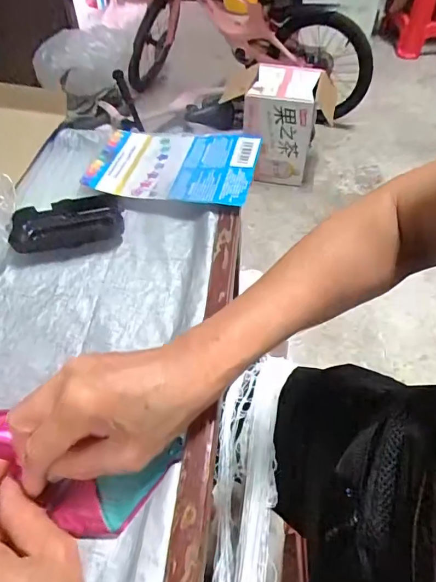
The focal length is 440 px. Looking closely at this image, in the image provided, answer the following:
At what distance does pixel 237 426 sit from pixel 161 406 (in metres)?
0.258

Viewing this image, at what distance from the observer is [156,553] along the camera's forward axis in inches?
10.50

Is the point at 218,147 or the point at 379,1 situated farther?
the point at 379,1

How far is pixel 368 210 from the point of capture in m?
0.349

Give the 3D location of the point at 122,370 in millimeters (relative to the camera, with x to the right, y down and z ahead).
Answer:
(-59, 49, 271)

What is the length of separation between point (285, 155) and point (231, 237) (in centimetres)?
118.4

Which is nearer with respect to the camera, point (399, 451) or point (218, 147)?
point (399, 451)

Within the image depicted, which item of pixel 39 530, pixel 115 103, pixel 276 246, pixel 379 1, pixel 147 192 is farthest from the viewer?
pixel 379 1

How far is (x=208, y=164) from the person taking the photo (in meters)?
0.486

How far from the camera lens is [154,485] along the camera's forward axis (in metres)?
0.296

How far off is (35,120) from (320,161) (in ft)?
4.353

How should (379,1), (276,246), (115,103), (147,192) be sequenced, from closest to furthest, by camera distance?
(147,192), (276,246), (115,103), (379,1)

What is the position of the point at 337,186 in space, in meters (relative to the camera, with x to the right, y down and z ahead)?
(0.440, -0.386, 1.602)

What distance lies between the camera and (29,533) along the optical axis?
25.5cm

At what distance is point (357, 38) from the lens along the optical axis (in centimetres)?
134.6

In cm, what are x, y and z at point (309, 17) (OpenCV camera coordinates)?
(33.4, -100.1, 159.5)

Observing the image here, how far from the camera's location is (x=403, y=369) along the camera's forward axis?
115.0cm

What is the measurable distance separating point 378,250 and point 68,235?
302 millimetres

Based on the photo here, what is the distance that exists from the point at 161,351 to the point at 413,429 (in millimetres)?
202

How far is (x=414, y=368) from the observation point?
1.153 metres

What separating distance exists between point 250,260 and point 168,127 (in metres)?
0.752

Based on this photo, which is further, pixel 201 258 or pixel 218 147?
pixel 218 147

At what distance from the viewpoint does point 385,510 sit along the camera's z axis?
0.316 metres
